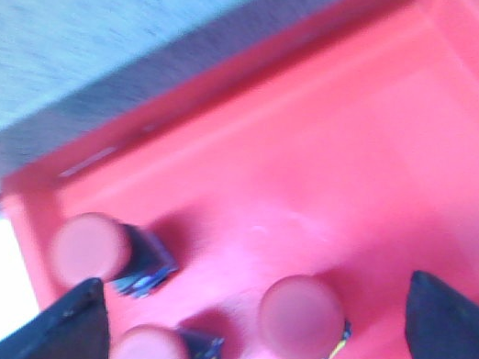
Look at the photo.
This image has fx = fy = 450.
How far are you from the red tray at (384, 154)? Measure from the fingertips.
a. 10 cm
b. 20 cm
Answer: b. 20 cm
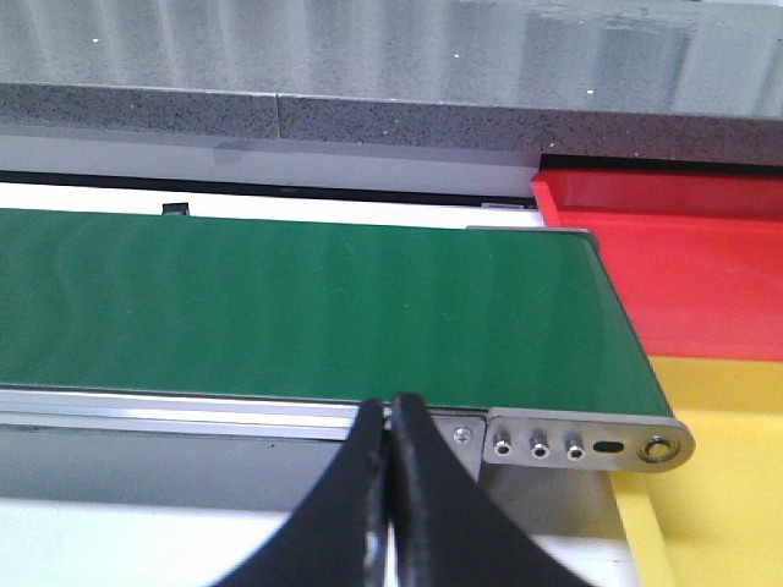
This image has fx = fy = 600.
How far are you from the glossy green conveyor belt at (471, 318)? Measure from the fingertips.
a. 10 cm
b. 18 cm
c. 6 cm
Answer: b. 18 cm
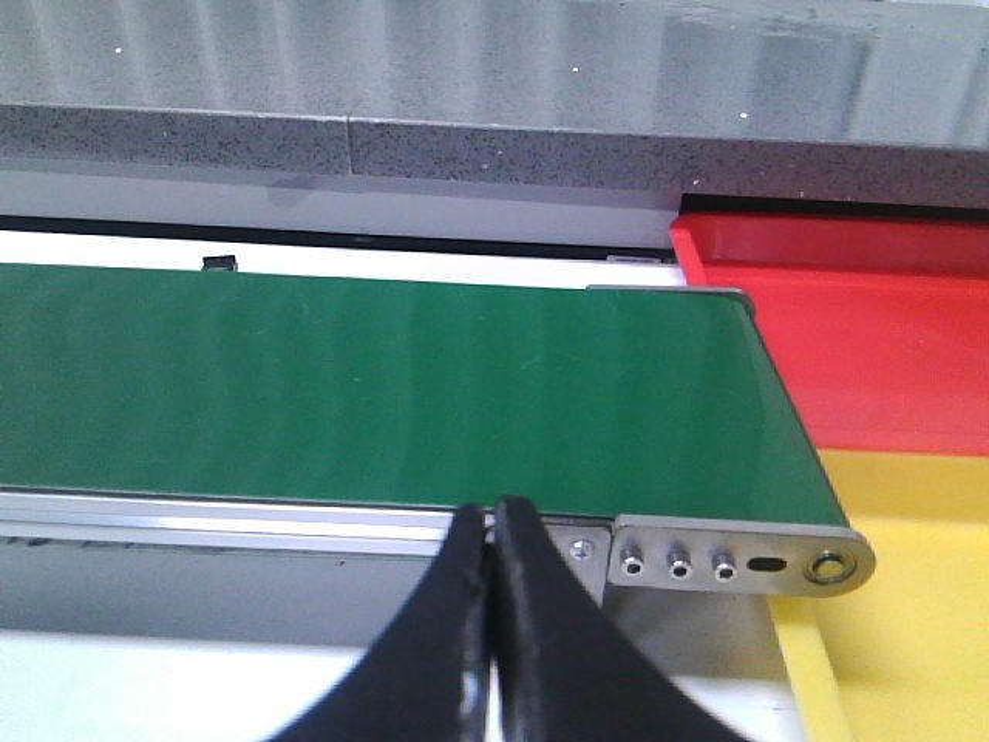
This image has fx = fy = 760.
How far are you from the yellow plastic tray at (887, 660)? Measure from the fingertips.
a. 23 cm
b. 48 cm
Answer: a. 23 cm
